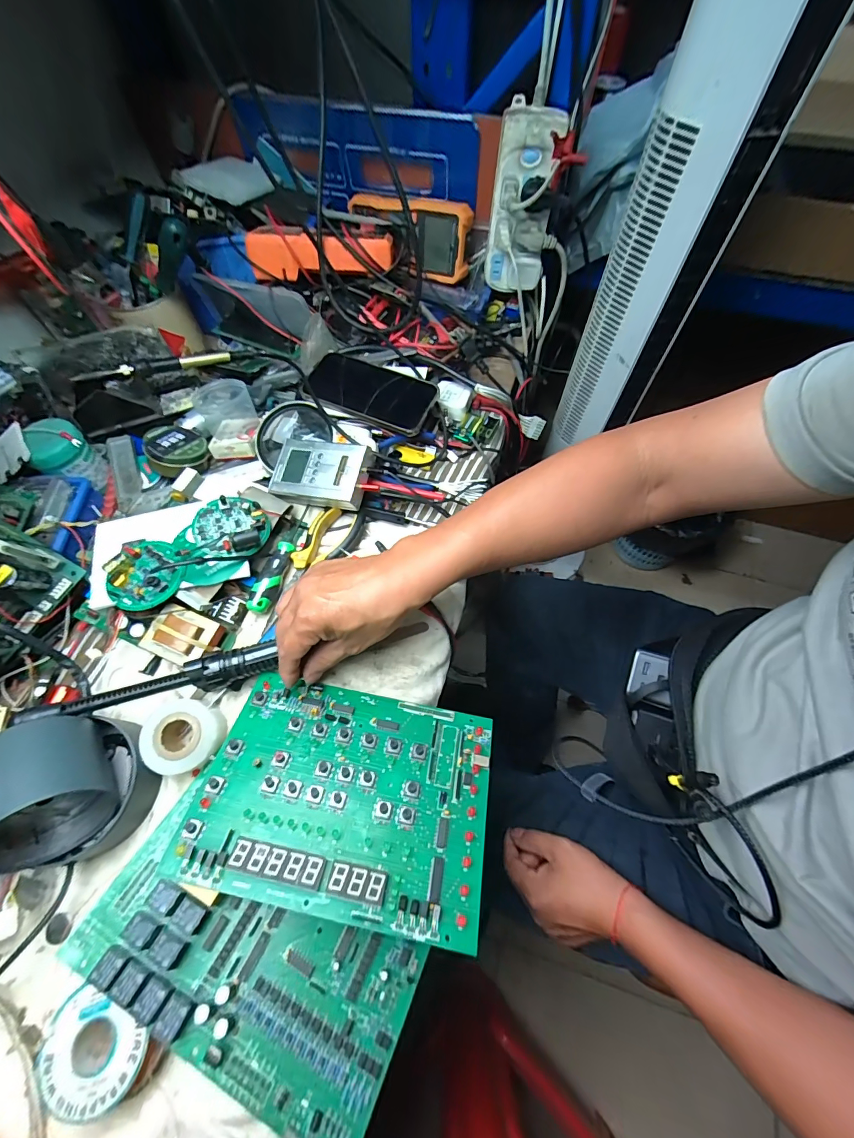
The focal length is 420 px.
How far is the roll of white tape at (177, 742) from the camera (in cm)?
36.4
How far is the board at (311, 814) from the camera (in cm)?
32.8
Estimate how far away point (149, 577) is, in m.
0.389
